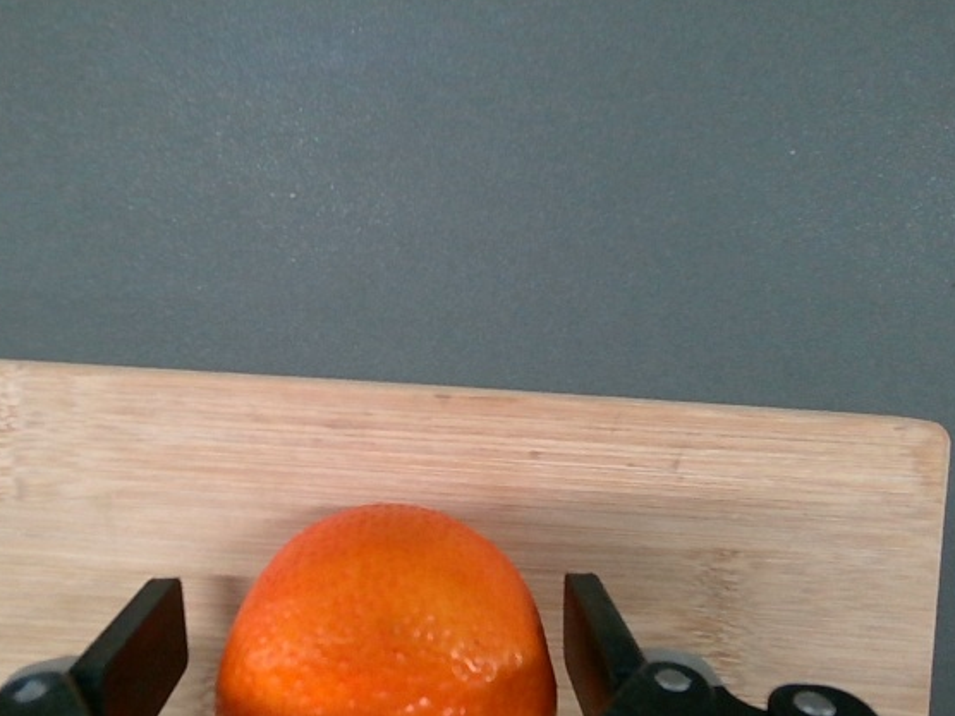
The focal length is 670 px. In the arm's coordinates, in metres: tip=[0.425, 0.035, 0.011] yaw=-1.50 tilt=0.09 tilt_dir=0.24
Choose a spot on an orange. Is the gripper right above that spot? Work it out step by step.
Orange: at (385, 649)
Where the gripper would land: (377, 621)
Error right in the image ~ 0.006 m
Error up in the image ~ 0.013 m, after correcting for the viewing angle (in raw pixels, the point is below the landing spot)
Image right, in the arm's axes = (cos(yaw), sin(yaw)) = (cos(-1.50), sin(-1.50)) = (0.071, -0.997)
Image up, in the arm's axes = (-sin(yaw), cos(yaw)) = (0.997, 0.071)
Move = error right * image right + error up * image up = 0.006 * (0.071, -0.997) + 0.013 * (0.997, 0.071) = (0.013, -0.005) m
New position = tip + move = (0.425, 0.035) + (0.013, -0.005) = (0.438, 0.030) m
Length of the move = sqrt(0.013**2 + (-0.005)**2) = 0.014 m
Lined up (within 0.02 m)? 0.014 < 0.02, so yes
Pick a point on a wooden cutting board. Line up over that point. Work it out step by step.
Wooden cutting board: at (763, 541)
Where the gripper would land: (377, 621)
Error right in the image ~ 0.096 m
Error up in the image ~ 0.017 m
Image right, in the arm's axes = (cos(yaw), sin(yaw)) = (cos(-1.50), sin(-1.50)) = (0.071, -0.997)
Image up, in the arm's axes = (-sin(yaw), cos(yaw)) = (0.997, 0.071)
Move = error right * image right + error up * image up = 0.096 * (0.071, -0.997) + 0.017 * (0.997, 0.071) = (0.024, -0.095) m
New position = tip + move = (0.425, 0.035) + (0.024, -0.095) = (0.449, -0.060) m
Length of the move = sqrt(0.024**2 + (-0.095)**2) = 0.098 m
Lined up already (within 0.02 m)? 0.098 >= 0.02, so no
